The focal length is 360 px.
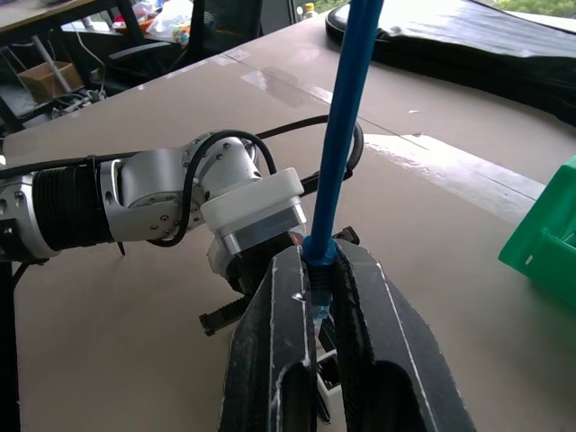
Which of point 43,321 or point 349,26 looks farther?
point 43,321

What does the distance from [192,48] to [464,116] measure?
104.2 centimetres

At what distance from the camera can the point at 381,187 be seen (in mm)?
325

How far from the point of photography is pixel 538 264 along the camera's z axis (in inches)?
8.39

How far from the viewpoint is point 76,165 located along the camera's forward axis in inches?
8.98

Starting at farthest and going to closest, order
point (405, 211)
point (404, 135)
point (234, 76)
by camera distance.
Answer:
1. point (234, 76)
2. point (404, 135)
3. point (405, 211)

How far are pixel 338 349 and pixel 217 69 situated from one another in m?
0.604

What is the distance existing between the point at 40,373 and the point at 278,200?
8.61 inches

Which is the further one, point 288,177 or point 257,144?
point 257,144

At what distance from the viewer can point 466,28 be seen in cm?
49.4

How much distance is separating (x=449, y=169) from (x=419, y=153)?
0.121ft

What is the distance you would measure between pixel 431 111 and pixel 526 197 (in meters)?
0.157

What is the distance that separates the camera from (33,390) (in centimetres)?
24.1

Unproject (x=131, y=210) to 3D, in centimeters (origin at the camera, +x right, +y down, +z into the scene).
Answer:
(-9.6, -0.4, 22.3)

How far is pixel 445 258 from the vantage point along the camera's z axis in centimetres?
25.7

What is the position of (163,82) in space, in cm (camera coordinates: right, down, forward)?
(-20.6, -23.0, 60.4)

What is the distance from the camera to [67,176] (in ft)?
0.728

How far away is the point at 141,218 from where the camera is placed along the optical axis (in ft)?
0.747

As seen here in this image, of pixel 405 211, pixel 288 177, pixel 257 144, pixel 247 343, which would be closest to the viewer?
pixel 247 343

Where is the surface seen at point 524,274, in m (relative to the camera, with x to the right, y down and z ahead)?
(0.152, 0.036, 0.222)

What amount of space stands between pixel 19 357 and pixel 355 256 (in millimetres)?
293

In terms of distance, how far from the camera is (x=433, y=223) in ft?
0.928

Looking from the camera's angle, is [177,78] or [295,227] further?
[177,78]
